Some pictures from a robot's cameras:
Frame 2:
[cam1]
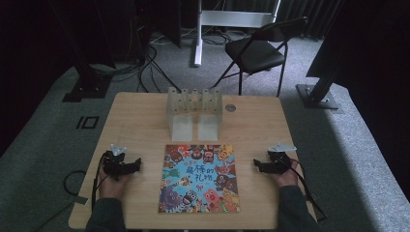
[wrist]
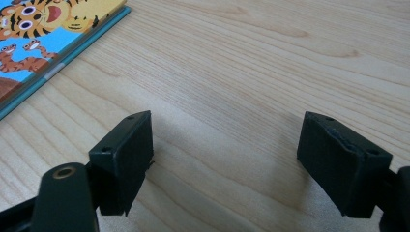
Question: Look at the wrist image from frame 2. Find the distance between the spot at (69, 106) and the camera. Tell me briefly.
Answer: 11.8 cm.

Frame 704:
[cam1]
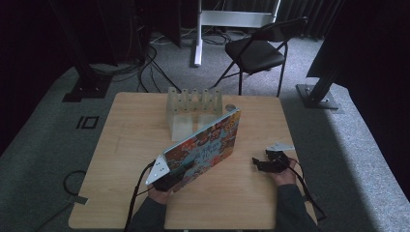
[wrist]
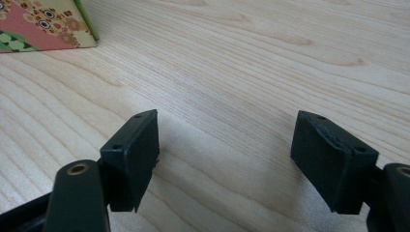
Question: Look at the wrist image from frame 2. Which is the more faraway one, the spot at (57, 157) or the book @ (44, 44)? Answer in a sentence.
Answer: I think the book @ (44, 44).

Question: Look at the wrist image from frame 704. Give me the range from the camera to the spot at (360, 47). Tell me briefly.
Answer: Somewhere near 14.0 cm.

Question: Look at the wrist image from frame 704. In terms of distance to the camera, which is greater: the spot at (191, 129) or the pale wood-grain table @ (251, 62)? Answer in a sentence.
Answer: The pale wood-grain table @ (251, 62) is more distant.

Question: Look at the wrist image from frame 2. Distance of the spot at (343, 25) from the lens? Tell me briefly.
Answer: 14.8 cm from the camera.

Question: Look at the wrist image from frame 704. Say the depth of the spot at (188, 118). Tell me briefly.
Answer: 11.5 cm from the camera.

